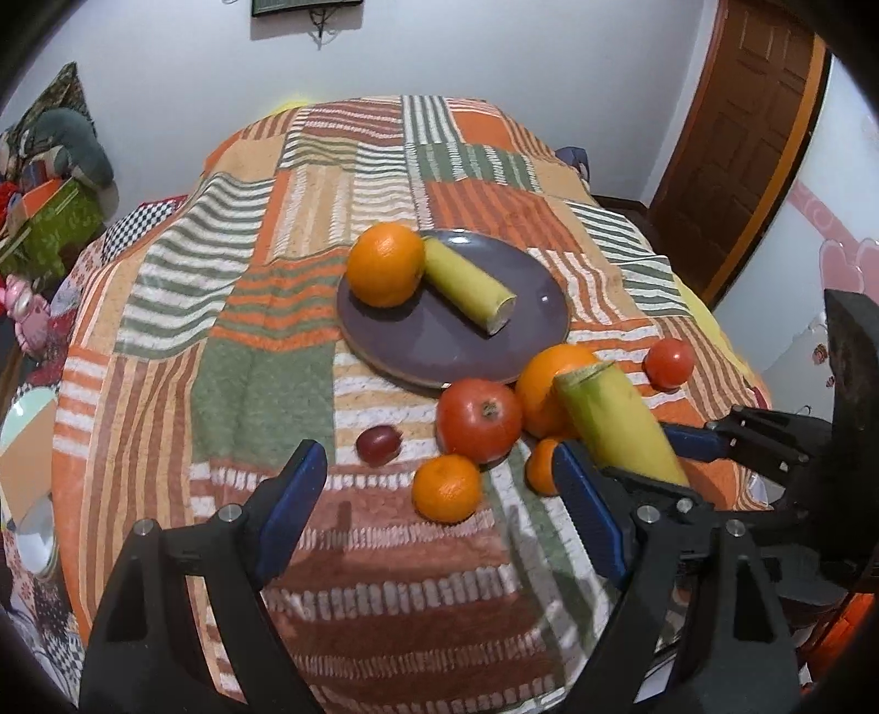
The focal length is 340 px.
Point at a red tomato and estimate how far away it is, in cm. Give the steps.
Position in the image: (477, 412)
Endpoints: (437, 411), (520, 430)
Apparent size = sqrt((520 - 437)^2 + (430 - 411)^2) = 85 px
Real size: about 4.7 cm
Depth = focal length * real size / apparent size = 340 * 4.7 / 85 = 18.8 cm
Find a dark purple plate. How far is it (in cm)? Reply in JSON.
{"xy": [422, 340], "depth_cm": 25.4}
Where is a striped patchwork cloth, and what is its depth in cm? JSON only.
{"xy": [209, 350], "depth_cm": 21.1}
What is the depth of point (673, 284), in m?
0.38
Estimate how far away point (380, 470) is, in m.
0.19
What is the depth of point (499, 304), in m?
0.24
